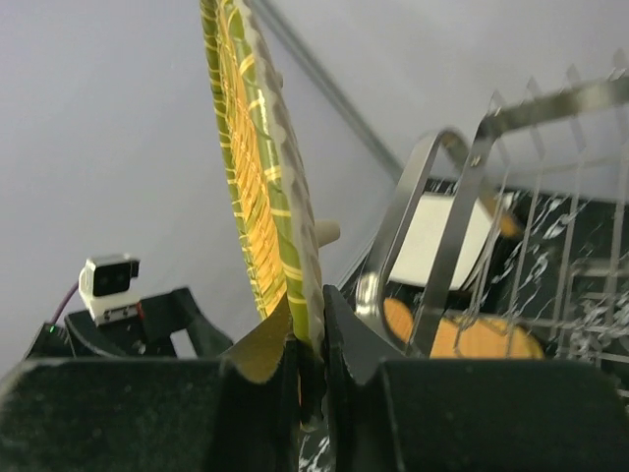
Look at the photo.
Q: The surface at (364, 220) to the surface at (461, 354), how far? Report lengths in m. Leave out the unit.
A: 0.496
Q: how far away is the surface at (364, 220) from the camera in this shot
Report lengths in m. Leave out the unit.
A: 1.034
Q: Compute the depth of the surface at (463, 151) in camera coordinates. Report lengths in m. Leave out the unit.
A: 0.348
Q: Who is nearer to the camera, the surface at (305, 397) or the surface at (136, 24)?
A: surface at (305, 397)
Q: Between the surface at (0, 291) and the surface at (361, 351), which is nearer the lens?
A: surface at (361, 351)
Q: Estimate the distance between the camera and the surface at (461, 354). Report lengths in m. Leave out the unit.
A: 0.609
